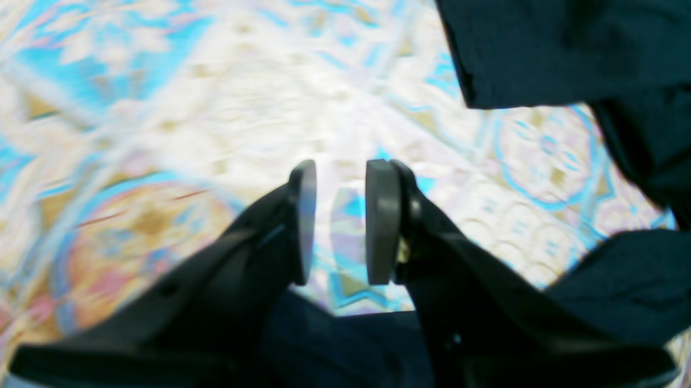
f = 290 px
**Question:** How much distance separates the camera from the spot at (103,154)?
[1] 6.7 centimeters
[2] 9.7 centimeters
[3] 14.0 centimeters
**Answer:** 3

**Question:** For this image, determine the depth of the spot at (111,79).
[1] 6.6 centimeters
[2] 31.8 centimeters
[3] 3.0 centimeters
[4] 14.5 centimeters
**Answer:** 4

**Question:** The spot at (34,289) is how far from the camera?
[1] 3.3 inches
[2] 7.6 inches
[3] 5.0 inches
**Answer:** 3

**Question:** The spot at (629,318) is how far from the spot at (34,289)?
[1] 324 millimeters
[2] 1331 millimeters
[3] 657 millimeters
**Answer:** 1

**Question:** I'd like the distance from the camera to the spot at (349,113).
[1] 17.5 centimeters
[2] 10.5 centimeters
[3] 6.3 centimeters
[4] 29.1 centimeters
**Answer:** 1

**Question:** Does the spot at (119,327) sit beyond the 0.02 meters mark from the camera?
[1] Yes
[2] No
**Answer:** 1

